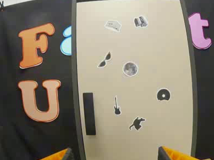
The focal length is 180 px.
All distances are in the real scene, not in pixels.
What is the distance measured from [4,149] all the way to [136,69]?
1051 millimetres

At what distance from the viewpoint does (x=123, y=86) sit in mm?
513

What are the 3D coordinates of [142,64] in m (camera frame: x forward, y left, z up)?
(0.508, -0.101, 0.051)

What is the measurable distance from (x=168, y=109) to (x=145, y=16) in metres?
0.33

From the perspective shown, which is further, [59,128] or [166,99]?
[59,128]

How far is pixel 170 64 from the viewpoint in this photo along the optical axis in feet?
1.64

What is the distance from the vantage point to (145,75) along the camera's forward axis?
507 millimetres

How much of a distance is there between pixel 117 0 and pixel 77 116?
433mm

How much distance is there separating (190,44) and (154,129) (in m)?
0.31

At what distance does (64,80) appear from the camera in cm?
101.9

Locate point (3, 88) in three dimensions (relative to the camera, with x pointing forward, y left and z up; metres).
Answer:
(1.054, 0.685, -0.068)

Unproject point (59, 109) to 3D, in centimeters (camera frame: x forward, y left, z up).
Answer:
(102.2, 27.9, -19.8)

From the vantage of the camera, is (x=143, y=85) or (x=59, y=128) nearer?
(x=143, y=85)

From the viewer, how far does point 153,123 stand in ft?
1.65

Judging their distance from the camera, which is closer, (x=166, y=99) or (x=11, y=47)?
(x=166, y=99)

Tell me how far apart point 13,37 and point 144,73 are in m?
0.97

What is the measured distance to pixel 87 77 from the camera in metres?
0.53

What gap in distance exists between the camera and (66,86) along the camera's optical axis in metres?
1.02

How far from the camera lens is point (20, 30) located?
1.06 m

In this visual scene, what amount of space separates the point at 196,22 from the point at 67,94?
94.7 centimetres

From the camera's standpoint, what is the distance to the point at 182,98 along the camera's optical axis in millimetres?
493
